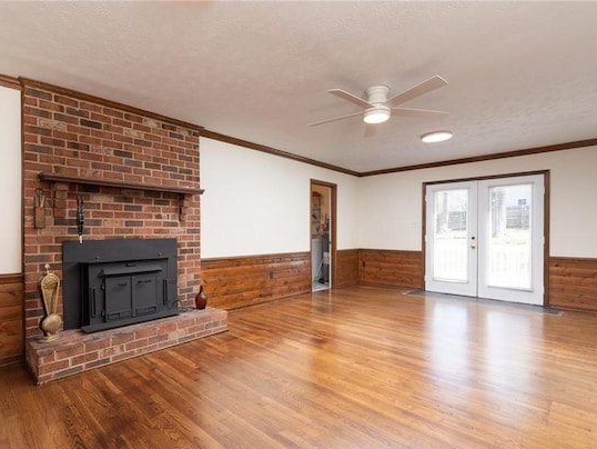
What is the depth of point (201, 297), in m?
3.773
